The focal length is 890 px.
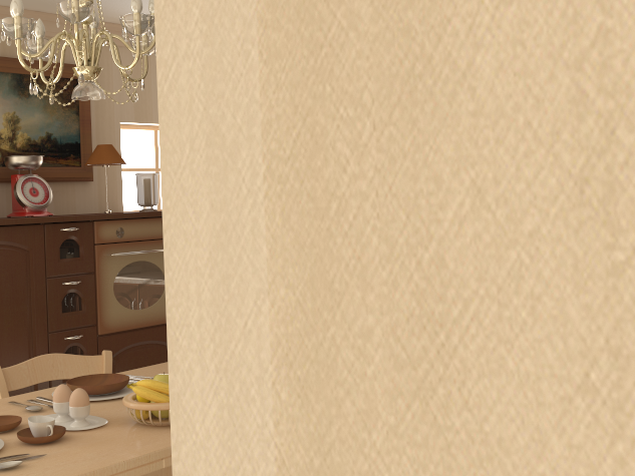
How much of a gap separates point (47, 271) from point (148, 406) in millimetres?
2199

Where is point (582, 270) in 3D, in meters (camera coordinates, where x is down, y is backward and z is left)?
(0.01, -0.23, -0.07)

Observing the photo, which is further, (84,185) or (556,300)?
(84,185)

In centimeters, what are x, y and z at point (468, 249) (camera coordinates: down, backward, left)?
(0, -25, -4)

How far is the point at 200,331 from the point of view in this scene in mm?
320

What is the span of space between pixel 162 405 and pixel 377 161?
2240 millimetres

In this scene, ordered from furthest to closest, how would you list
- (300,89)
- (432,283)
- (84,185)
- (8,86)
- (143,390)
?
(84,185) > (8,86) > (143,390) > (300,89) > (432,283)

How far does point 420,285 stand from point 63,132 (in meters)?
5.02

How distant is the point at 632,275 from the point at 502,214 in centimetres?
4

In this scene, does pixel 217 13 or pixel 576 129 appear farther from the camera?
pixel 217 13

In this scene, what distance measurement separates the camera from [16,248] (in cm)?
427

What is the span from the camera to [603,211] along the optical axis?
229 millimetres

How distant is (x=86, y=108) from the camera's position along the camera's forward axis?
16.8ft

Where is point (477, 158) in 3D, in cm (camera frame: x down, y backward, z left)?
(-2, -25, -4)

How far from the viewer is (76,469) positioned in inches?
82.3

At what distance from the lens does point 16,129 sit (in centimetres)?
477

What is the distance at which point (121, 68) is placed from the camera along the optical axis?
8.15 ft

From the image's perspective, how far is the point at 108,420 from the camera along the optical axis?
2.55 m

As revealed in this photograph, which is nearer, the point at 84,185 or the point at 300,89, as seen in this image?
the point at 300,89

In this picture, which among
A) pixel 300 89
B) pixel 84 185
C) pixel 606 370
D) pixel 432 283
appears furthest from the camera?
pixel 84 185

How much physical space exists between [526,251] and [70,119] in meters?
5.08

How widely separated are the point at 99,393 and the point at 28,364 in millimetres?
550

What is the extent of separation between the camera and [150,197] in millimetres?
5004
